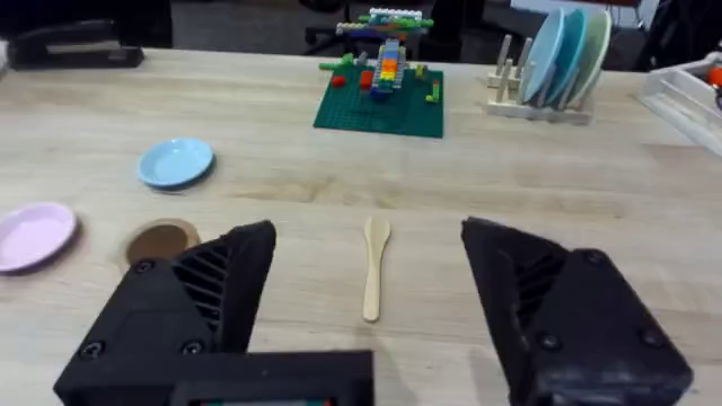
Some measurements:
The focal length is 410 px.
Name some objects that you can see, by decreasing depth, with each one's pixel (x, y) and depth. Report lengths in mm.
- black plastic device: [87, 44]; 593 mm
- green lego baseplate: [405, 112]; 537 mm
- white tray: [676, 95]; 537 mm
- blue plate: [545, 49]; 482 mm
- blue plate: [568, 58]; 465 mm
- blue plate: [174, 162]; 459 mm
- wooden spoon: [377, 230]; 394 mm
- pink plate: [32, 234]; 385 mm
- brown round coaster: [160, 238]; 333 mm

